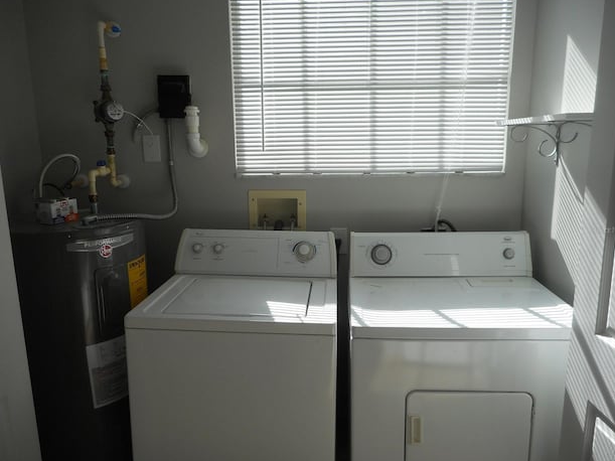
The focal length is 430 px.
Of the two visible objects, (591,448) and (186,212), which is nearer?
(591,448)

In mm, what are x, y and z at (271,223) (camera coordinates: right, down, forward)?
(-178, -32, 2111)

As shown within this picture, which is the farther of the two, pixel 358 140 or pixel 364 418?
pixel 358 140

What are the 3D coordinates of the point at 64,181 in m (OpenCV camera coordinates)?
(-1.17, -0.24, 2.08)

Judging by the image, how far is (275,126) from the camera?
2022mm

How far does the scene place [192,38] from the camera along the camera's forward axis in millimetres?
1940

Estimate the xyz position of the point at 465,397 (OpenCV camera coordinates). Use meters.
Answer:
(0.49, 0.52, 1.35)

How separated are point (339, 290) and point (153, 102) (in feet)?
4.12

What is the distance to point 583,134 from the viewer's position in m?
1.50

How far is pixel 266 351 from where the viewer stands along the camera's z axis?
1344mm

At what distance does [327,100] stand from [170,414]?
4.72ft

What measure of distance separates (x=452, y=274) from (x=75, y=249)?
1.45 m

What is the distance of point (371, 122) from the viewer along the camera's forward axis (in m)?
1.99

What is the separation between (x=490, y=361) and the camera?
133 centimetres

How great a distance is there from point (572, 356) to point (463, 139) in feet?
3.64

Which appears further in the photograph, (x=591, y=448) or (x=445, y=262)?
(x=445, y=262)

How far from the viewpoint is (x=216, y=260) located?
184cm

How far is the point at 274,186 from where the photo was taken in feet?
6.76

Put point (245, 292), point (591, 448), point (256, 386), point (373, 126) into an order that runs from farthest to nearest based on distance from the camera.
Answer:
point (373, 126) > point (245, 292) > point (256, 386) > point (591, 448)

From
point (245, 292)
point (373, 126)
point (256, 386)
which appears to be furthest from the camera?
point (373, 126)

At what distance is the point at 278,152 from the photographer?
2.04m

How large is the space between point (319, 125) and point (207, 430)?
135 cm

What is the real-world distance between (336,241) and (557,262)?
3.00 feet
